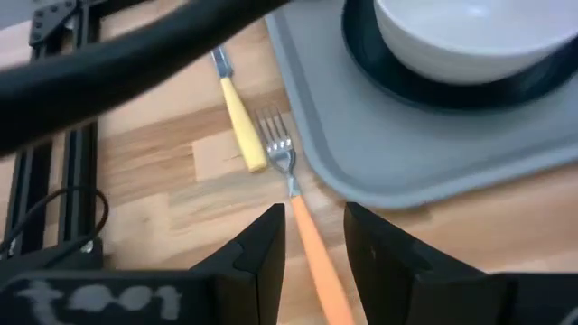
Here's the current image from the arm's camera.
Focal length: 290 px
- If you were aiming the camera, would you swing it left or right to put the bowl at (484, 39) dead centre?
- right
- Suppose someone pokes the tray at (400, 156) so it slides right in the picture; does it go toward the centre or away from the centre of the frame?
- away from the centre
- If this photo were printed on thin paper and viewed from the printed side, on which side would the tray at (400, 156) be: right or left?
- right
